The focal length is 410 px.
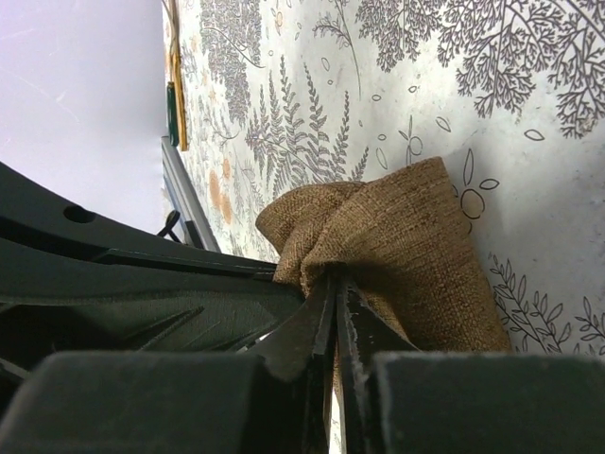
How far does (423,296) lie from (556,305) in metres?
0.035

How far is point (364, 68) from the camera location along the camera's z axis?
0.163 m

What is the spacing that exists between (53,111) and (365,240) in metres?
0.626

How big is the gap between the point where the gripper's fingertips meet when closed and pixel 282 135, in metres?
0.125

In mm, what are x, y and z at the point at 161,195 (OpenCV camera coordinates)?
(-248, -56, 748)

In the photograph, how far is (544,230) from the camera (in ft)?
0.333

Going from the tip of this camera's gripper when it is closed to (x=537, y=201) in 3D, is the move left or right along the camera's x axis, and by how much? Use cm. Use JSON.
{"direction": "right", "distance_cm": 4.9}

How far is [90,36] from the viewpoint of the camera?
1.828ft

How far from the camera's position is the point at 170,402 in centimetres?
3.2

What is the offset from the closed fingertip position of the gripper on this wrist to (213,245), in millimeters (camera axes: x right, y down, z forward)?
(-109, 0, 308)

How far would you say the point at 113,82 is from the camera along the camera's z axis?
1.983ft

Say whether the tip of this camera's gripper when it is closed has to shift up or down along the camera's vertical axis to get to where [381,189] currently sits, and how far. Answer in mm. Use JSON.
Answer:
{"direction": "up", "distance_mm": 30}

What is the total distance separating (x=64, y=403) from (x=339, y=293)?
0.091 m

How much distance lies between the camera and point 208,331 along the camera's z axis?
14.6cm

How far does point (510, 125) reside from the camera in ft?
0.349

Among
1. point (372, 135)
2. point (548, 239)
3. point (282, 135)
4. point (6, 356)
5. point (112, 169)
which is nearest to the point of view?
point (548, 239)

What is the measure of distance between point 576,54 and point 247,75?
0.753ft

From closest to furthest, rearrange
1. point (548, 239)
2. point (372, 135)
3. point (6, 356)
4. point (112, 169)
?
point (548, 239), point (6, 356), point (372, 135), point (112, 169)

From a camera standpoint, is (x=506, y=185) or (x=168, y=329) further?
(x=168, y=329)

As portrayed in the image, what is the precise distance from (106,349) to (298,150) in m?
0.136

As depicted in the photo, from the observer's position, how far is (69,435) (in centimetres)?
3.1

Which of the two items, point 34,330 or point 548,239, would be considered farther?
point 34,330

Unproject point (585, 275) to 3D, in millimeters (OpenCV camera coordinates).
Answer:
(69, 12, 93)

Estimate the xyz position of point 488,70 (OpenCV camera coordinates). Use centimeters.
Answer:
(5.2, -4.4, 11.0)

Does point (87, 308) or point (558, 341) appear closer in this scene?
point (558, 341)

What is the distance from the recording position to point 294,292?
139 millimetres
